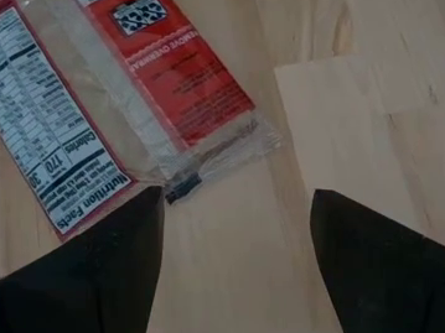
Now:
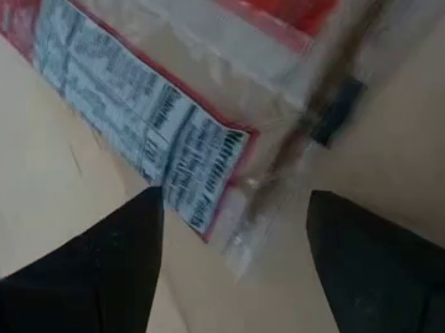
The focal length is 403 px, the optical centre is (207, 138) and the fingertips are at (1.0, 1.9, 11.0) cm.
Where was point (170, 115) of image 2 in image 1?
[81, 147]
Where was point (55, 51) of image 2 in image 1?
out of view
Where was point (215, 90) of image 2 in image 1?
[121, 147]
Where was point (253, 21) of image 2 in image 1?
[161, 122]
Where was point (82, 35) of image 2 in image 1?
[29, 60]
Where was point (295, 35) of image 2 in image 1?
[181, 141]
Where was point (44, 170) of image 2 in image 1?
out of view
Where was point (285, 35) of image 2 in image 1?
[176, 138]
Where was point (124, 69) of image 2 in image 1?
[58, 103]
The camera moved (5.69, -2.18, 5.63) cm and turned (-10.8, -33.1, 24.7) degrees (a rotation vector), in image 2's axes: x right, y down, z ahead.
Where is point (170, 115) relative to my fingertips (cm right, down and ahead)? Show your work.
Match in image 1: (81, 147)
Lens distortion: small
Without the rotation = (81, 147) rotated by (10.8, 33.1, -24.7) degrees = (312, 72)
Parallax in x = 312 - 170 = 142 px
Pixels from centre = 312 - 207 = 105 px
Depth = (focal length * move right - pixels from centre * move ahead) / parallax = (403 * 5.69 - 105 * 5.63) / 142 = (2293.07 - 591.15) / 142 = 1701.92 / 142 = 12.0 cm
Right of the camera = (x - centre x) * depth / focal length = (170 - 207) * 12.0 / 403 = -1.1 cm
Down from the camera = (y - centre y) * depth / focal length = (115 - 138) * 12.0 / 403 = -0.7 cm
Offset = (right, down, depth) - fingertips = (-1.1, -0.7, 12.0) - (1.0, 1.9, 11.0) = (-2.1, -2.6, 1.0) cm
Would the fingertips close on that exact spot? no
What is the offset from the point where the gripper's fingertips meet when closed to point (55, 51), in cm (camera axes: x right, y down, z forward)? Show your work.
Match in image 1: out of view, so can't triangulate
Estimated depth ~ 15.5 cm
Right of the camera = (x - centre x) * depth / focal length = (55 - 207) * 15.5 / 403 = -5.8 cm
Down from the camera = (y - centre y) * depth / focal length = (51 - 138) * 15.5 / 403 = -3.3 cm
Offset = (right, down, depth) - fingertips = (-5.8, -3.3, 15.5) - (1.0, 1.9, 11.0) = (-6.8, -5.2, 4.5) cm
Would the fingertips close on that exact spot? no
